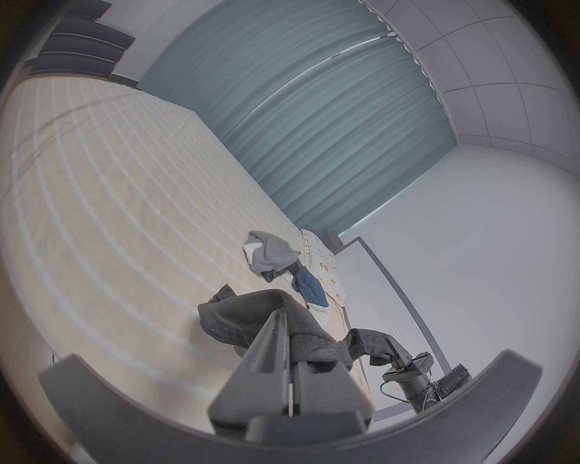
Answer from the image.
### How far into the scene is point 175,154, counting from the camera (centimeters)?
52.7

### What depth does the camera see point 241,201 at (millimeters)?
826

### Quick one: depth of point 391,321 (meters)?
0.768

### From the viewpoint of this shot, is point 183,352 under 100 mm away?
no

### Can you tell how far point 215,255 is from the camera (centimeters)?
43.7

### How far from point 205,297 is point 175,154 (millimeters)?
589

